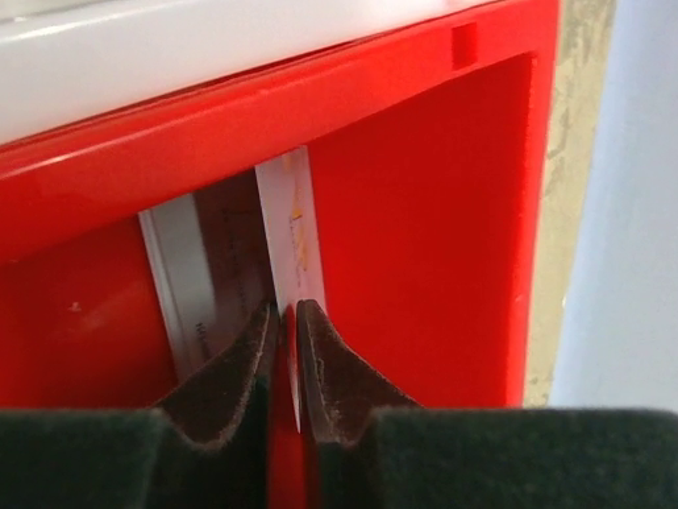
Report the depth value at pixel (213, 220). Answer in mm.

157 millimeters from the camera.

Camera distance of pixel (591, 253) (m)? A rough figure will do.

About 0.40 meters.

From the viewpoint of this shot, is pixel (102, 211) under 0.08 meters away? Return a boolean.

true

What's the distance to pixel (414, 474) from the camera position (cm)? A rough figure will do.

It's 3 centimeters away.

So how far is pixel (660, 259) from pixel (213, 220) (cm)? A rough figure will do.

My estimate is 33 centimeters.

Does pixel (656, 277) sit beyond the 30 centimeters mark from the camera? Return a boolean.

true

